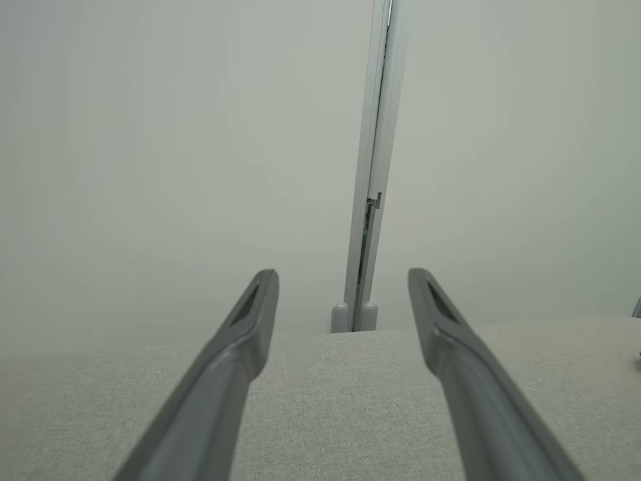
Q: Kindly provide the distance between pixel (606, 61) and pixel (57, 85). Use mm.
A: Looks like 1048 mm.
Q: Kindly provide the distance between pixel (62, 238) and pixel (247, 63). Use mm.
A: Looks like 447 mm.
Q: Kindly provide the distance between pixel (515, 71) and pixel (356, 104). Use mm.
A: Looks like 345 mm.
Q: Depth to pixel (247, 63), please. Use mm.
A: It's roughly 554 mm from the lens.
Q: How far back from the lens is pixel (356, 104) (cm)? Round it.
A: The depth is 61 cm.
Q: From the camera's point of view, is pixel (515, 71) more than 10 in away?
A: yes
